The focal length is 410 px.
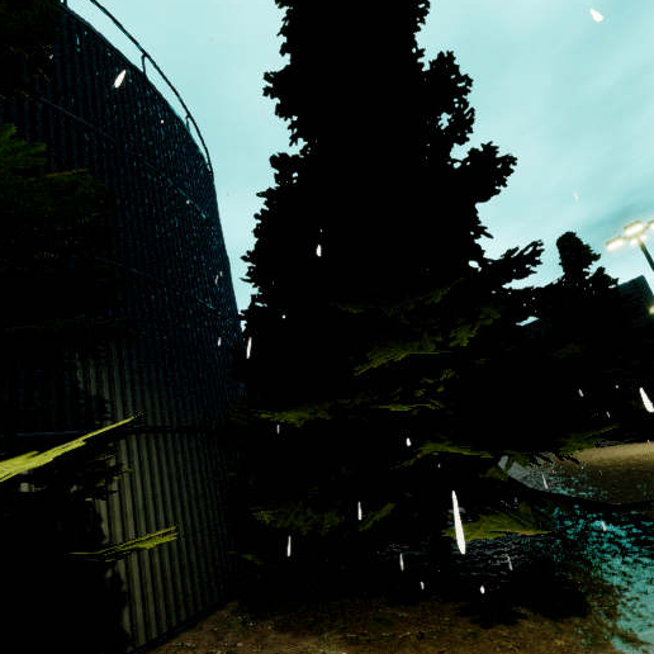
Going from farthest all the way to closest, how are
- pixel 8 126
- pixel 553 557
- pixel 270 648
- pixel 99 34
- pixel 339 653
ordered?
1. pixel 99 34
2. pixel 553 557
3. pixel 270 648
4. pixel 339 653
5. pixel 8 126

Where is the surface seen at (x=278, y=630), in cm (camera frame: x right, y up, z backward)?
(-68, -431, -556)

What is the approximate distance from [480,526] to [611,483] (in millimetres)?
8706

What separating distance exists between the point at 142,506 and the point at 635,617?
6.74 m

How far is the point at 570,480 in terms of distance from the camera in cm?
1234

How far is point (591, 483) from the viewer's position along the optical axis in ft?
37.4

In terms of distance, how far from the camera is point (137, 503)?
6.23 m

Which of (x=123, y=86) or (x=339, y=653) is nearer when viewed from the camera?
(x=339, y=653)

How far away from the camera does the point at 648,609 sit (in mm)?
4444

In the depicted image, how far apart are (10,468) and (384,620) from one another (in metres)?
5.13

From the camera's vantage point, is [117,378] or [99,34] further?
[99,34]

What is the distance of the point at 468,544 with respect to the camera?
25.7 feet

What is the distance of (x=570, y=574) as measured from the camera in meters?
5.64

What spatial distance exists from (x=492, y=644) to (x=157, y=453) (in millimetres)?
5596

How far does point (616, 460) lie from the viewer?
14905 mm

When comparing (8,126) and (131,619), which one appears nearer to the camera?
(8,126)

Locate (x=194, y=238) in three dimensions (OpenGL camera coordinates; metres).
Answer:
(-3.34, 2.21, -10.68)

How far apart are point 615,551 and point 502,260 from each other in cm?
501

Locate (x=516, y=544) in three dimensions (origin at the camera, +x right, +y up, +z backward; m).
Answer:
(3.61, -4.14, -7.31)

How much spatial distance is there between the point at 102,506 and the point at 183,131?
34.9 ft

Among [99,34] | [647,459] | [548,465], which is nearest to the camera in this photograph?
[99,34]

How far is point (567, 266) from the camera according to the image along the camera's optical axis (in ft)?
94.3

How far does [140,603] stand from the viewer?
18.6 ft
